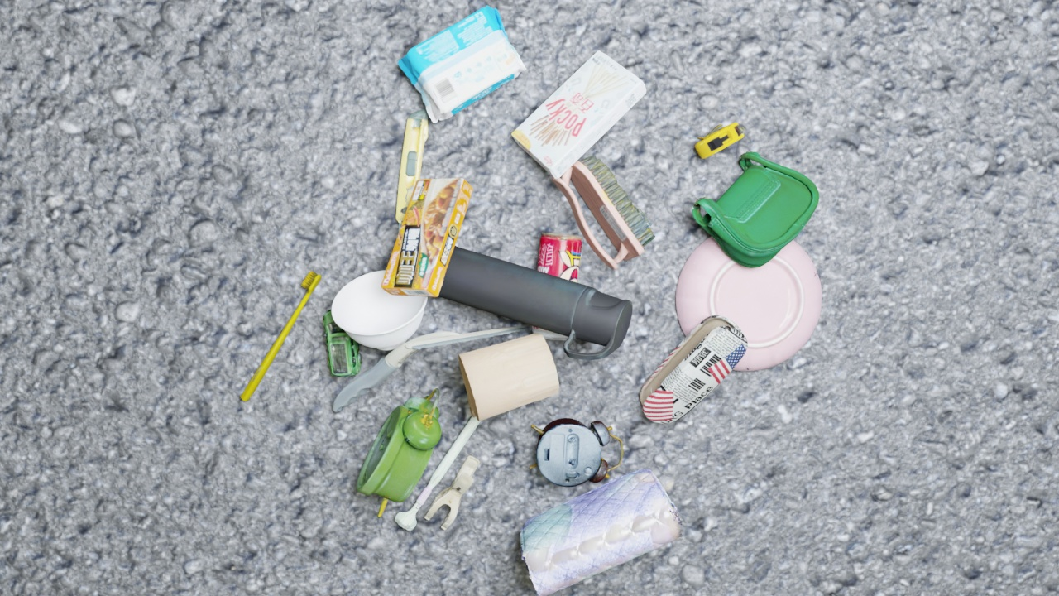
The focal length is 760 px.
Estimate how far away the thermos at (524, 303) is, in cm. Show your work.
Opposite edges: (444, 276), (624, 336)
Actual span parallel to the image plane ≈ 22.6 cm
Span in the image = √((624 − 444)² + (336 − 276)²) = 190 px
Depth = focal length × actual span / span in the image = 760 × 22.6 / 190 = 90.4 cm
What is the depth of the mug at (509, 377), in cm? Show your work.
Opposite edges: (465, 389), (555, 363)
Actual span parallel to the image plane ≈ 11.5 cm
Span in the image = √((555 − 465)² + (389 − 363)²) = 94 px
Depth = focal length × actual span / span in the image = 760 × 11.5 / 94 = 93.0 cm
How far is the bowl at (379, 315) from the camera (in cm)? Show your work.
Opposite edges: (341, 288), (414, 334)
Actual span parallel to the image plane ≈ 10.7 cm
Span in the image = √((414 − 341)² + (334 − 288)²) = 86 px
Depth = focal length × actual span / span in the image = 760 × 10.7 / 86 = 94.6 cm
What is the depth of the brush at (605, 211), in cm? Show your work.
Opposite edges: (571, 166), (634, 257)
Actual span parallel to the image plane ≈ 14.0 cm
Span in the image = √((634 − 571)² + (257 − 166)²) = 111 px
Depth = focal length × actual span / span in the image = 760 × 14.0 / 111 = 95.9 cm
